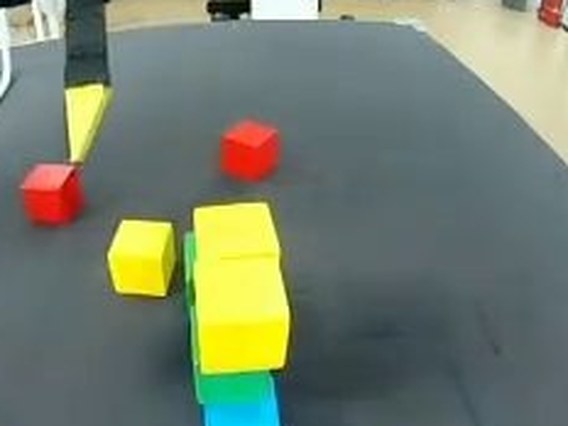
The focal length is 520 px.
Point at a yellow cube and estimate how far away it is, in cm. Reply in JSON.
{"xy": [143, 258], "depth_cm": 27.8}
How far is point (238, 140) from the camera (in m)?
0.357
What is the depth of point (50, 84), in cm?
50.4
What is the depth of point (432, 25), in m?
2.856
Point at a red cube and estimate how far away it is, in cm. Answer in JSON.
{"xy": [250, 148], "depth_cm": 35.5}
